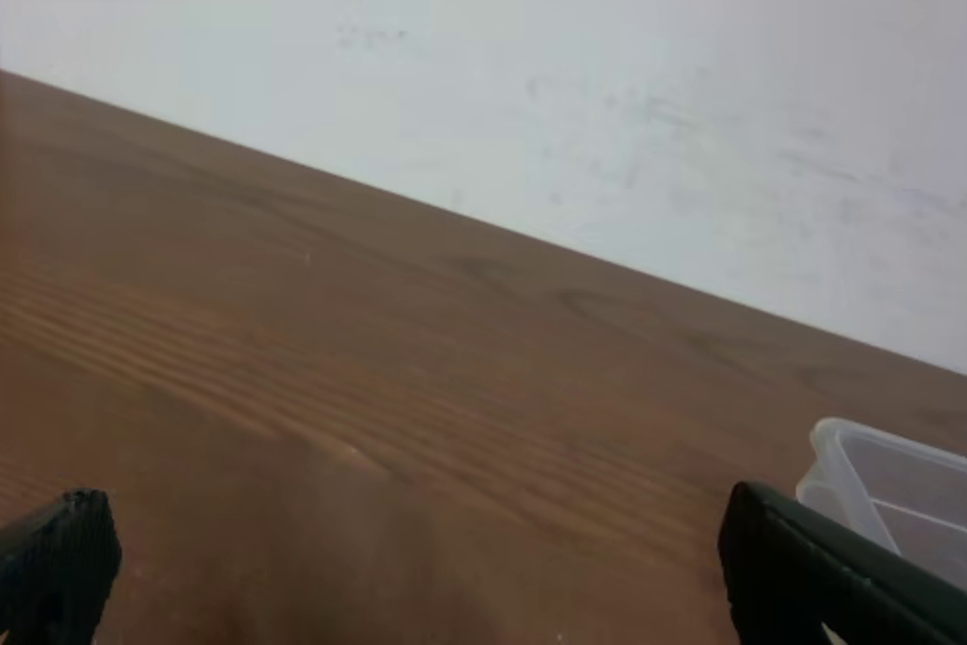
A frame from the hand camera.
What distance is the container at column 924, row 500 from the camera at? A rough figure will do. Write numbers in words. Twenty-eight centimetres.
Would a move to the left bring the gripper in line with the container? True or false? False.
